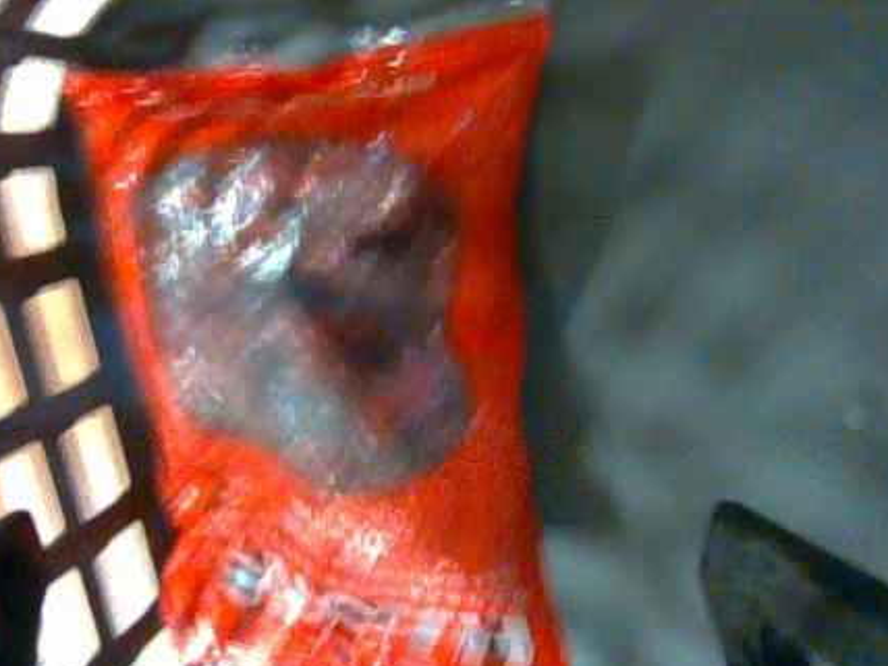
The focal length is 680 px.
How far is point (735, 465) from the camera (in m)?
0.149
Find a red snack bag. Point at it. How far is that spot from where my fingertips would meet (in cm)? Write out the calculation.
Where the fingertips would meet: pixel (372, 544), depth ≈ 9.5 cm
Red snack bag: pixel (306, 189), depth ≈ 13.3 cm
Ahead = object depth - fingertip depth = 13.3 - 9.5 = 3.8 cm
Right of the fingertips ≈ -1.3 cm
Down from the fingertips ≈ -5.7 cm
Distance = √(ahead² + right² + down²) = √(3.8² + (-1.3)² + (-5.7)²) = 7.0 cm
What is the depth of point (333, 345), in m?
0.136
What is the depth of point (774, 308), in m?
0.138
